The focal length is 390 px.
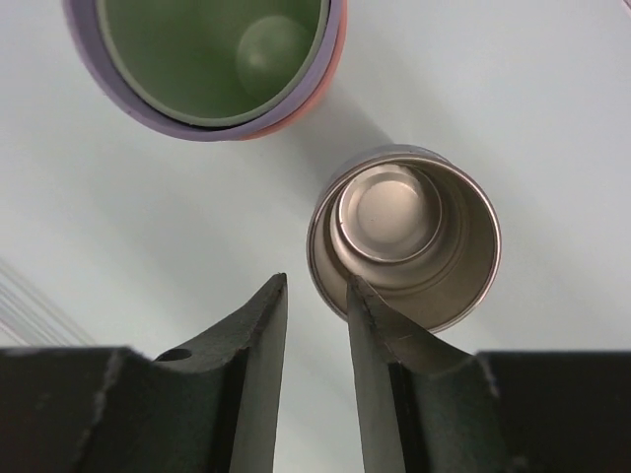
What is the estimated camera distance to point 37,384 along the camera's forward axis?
0.109ft

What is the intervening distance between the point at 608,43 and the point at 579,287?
0.162 m

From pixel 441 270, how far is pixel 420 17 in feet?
0.543

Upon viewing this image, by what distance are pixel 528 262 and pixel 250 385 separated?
0.262m

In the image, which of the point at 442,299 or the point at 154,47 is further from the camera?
the point at 442,299

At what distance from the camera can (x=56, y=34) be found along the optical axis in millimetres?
271

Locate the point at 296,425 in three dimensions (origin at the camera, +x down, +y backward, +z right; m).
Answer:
(0.162, -0.334, -0.021)

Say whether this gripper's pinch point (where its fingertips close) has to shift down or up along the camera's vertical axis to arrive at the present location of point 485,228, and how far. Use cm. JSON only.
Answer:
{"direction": "up", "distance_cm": 2.2}

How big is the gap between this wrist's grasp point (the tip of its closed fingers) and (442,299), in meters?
0.066

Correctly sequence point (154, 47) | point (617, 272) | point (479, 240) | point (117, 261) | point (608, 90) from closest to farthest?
point (154, 47)
point (479, 240)
point (608, 90)
point (617, 272)
point (117, 261)

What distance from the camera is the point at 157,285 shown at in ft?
1.028

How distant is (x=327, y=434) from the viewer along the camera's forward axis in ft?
1.093

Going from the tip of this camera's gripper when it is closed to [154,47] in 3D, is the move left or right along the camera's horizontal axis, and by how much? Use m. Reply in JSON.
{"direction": "left", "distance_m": 0.062}

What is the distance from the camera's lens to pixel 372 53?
0.827 ft

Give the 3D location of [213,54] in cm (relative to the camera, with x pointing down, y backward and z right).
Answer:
(-9.7, -20.2, -5.6)

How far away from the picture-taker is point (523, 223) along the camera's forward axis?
10.62 inches

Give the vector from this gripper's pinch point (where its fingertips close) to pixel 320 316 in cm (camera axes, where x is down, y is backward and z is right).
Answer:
(4.5, -15.5, 0.2)

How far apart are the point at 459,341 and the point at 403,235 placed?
135mm

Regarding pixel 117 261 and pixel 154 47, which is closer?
pixel 154 47

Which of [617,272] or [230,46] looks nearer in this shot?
[230,46]

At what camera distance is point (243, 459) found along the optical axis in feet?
0.251

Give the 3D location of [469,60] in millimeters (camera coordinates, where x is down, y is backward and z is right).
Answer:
(-115, -247, 97)

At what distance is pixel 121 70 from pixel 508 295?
0.277 metres

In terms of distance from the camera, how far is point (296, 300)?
30.3 cm

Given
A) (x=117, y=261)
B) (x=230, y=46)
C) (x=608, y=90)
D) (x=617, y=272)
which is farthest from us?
(x=117, y=261)

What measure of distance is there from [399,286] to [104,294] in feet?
0.837

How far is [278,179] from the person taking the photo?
28.0 cm
